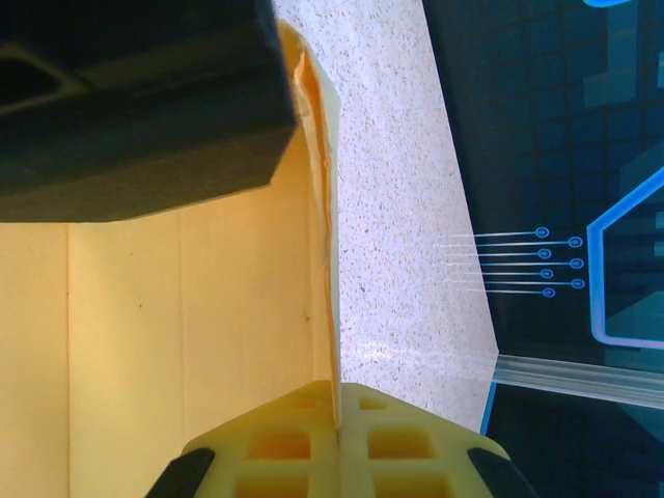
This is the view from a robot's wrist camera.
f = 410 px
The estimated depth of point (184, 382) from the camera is 7 inches.
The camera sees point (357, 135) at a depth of 12 inches.
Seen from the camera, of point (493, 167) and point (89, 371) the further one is point (493, 167).
